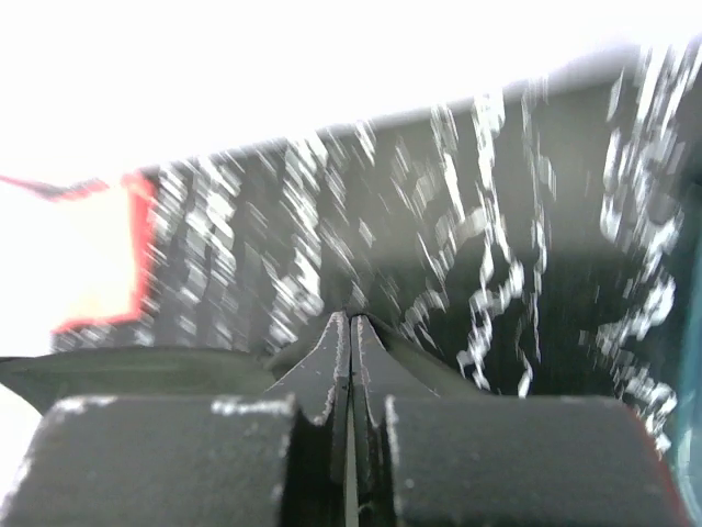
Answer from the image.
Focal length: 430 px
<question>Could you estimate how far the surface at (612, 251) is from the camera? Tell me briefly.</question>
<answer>Close to 35.2 centimeters.</answer>
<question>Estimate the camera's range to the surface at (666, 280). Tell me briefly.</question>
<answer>Roughly 33.1 centimeters from the viewpoint.</answer>
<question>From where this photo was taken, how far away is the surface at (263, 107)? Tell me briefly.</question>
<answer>Estimated at 46.9 centimeters.</answer>
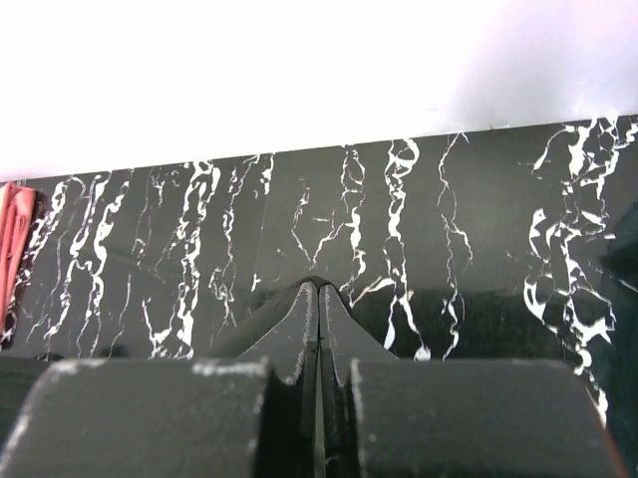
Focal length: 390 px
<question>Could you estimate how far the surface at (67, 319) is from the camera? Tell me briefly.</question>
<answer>Close to 43.9 centimeters.</answer>
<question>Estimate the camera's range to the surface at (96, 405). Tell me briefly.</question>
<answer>Roughly 3.2 centimeters from the viewpoint.</answer>
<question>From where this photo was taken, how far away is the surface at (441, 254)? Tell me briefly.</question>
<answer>Estimated at 30.0 centimeters.</answer>
